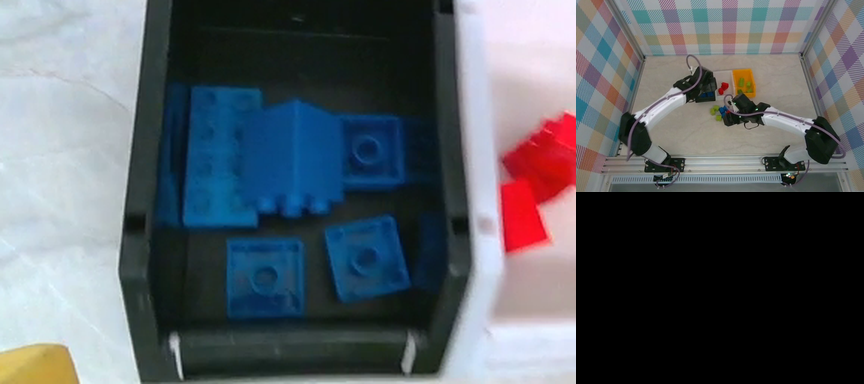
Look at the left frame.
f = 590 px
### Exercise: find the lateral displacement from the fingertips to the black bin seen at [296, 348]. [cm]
My estimate is 2.7 cm left.

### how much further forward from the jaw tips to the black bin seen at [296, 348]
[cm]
About 10.2 cm along the axis.

